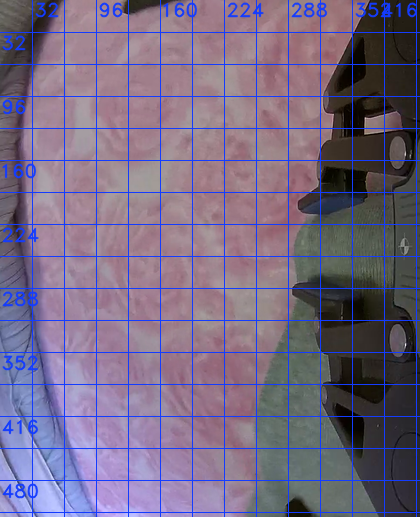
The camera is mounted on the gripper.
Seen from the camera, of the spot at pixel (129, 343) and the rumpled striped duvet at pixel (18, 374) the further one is the rumpled striped duvet at pixel (18, 374).
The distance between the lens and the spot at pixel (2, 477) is 40 centimetres.
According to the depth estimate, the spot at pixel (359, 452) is 6 centimetres from the camera.
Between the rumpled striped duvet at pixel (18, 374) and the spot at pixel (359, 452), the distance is 55 centimetres.
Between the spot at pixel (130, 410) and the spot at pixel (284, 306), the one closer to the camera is the spot at pixel (284, 306).
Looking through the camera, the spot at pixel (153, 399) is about 31 centimetres away.
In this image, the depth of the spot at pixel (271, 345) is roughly 22 centimetres.
